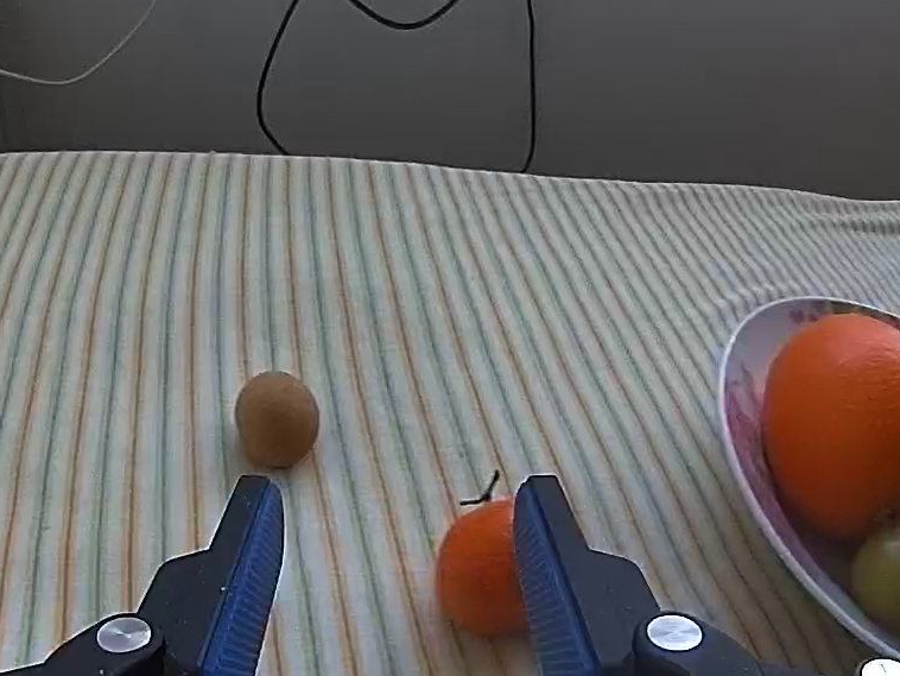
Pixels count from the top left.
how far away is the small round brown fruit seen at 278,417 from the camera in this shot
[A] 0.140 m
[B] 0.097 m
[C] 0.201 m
[C] 0.201 m
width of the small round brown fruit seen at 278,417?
0.024 m
